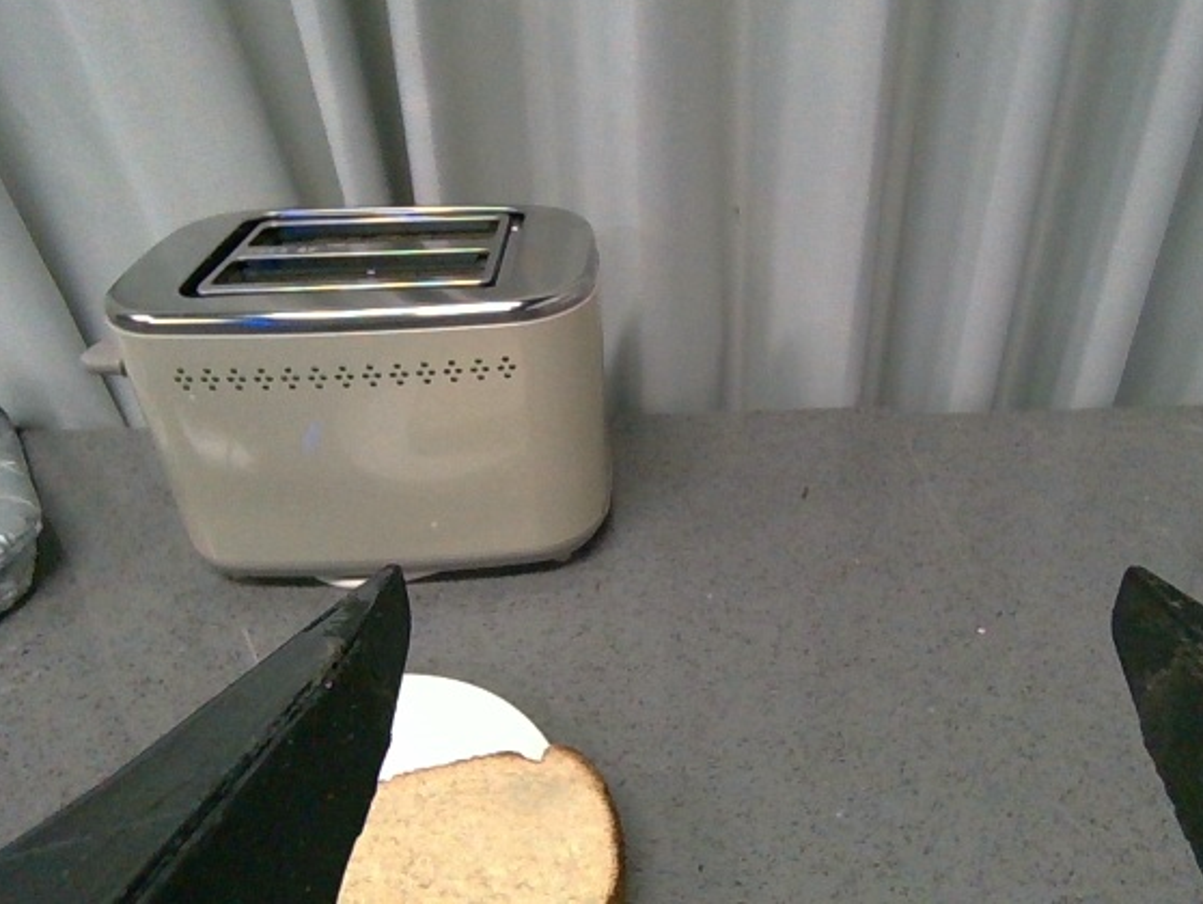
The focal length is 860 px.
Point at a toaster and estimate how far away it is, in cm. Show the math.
Location: (367, 385)
Edges: (141, 403), (602, 379)
Span in pixels = √((602 − 141)² + (403 − 379)²) = 462 px
True span ≈ 23.7 cm
Depth = focal length × true span ÷ span in pixels = 860 × 23.7 ÷ 462 = 44.1 cm
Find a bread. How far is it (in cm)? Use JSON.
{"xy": [507, 829], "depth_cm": 35.2}
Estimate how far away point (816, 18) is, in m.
0.551
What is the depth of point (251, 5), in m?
0.549
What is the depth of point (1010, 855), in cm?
36.3
